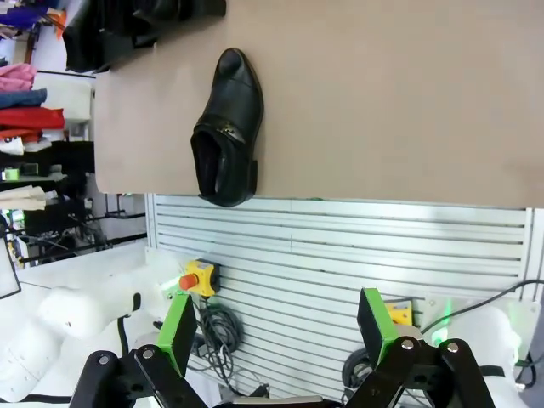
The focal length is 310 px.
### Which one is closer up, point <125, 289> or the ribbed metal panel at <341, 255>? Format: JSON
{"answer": "ribbed metal panel at <341, 255>"}

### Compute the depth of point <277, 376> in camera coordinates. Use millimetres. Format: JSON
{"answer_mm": 741}

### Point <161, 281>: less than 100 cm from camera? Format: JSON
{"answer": true}

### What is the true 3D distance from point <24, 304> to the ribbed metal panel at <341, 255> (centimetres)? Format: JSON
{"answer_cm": 86.9}

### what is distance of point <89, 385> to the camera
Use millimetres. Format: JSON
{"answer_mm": 70}

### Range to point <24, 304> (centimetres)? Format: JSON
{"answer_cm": 64.9}

